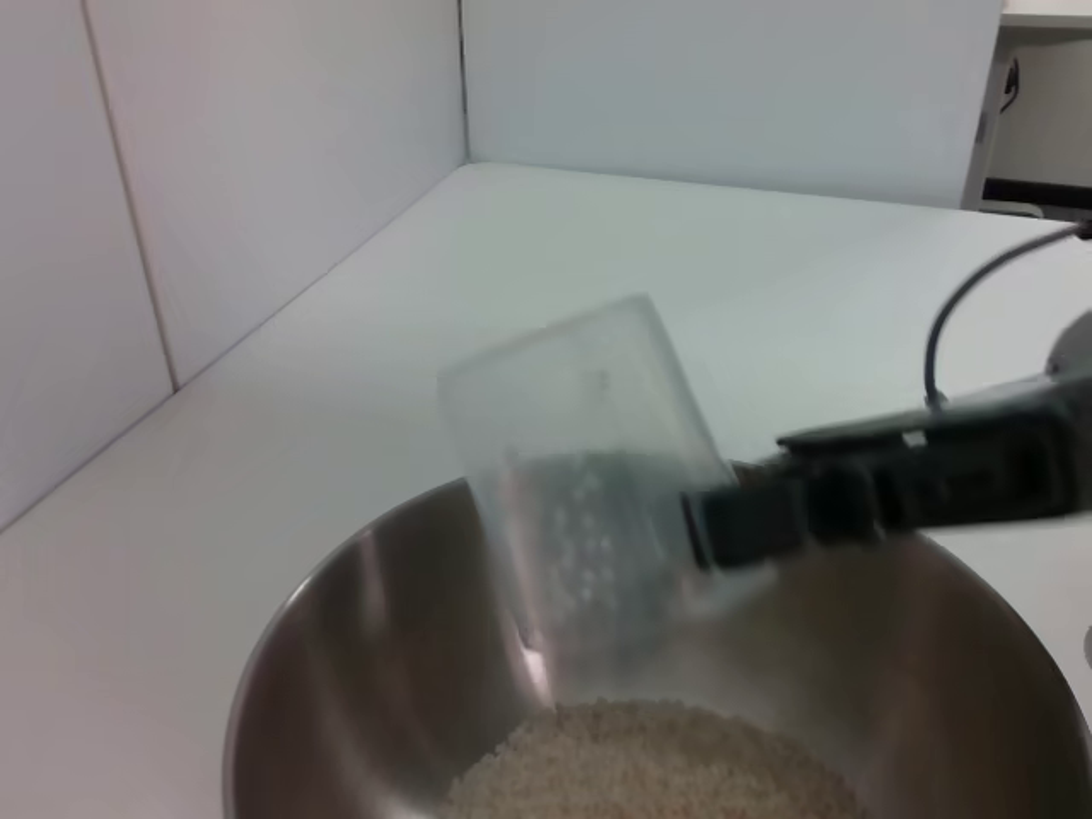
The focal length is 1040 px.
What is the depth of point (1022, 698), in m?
0.295
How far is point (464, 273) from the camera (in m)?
0.702
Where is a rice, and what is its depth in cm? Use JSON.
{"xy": [604, 760], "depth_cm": 36.3}
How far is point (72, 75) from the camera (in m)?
0.464
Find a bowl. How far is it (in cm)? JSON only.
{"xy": [393, 673], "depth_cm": 34.3}
